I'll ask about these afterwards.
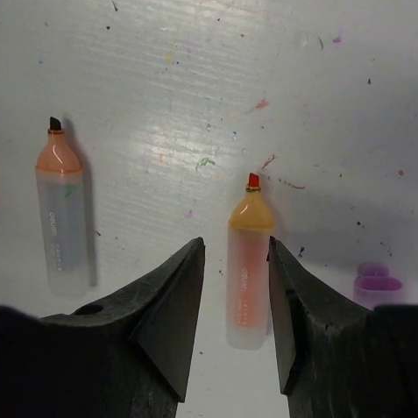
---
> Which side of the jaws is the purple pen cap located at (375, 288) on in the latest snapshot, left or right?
right
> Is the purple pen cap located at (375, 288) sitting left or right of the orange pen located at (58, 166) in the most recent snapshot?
right
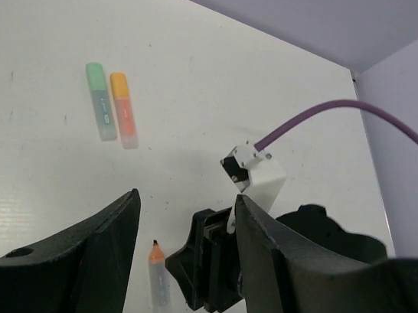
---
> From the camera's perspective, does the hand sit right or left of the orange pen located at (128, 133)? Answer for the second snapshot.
right
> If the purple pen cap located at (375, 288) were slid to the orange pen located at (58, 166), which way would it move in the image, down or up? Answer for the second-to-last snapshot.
up
